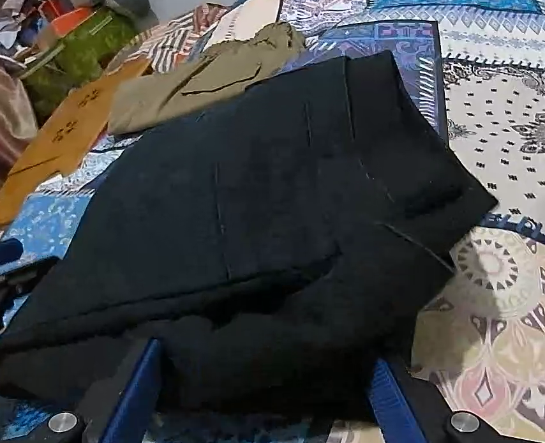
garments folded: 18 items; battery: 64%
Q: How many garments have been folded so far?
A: So far, 18 items have been folded.
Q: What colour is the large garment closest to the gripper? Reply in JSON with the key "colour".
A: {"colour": "black"}
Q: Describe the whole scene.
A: A dark folded garment lies across a patterned patchwork cloth, with the gripper's fingers at the bottom edge of the view. A khaki piece of fabric lies behind it, and there are other colourful items in the upper left corner.
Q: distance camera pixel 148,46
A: It's 1073 millimeters away.
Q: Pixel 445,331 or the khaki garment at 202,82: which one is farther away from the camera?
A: I'd go with the khaki garment at 202,82.
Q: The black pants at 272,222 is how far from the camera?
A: Looks like 141 millimeters.
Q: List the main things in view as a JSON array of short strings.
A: ["black garment", "khaki garment", "patterned patchwork cloth", "gripper fingers"]
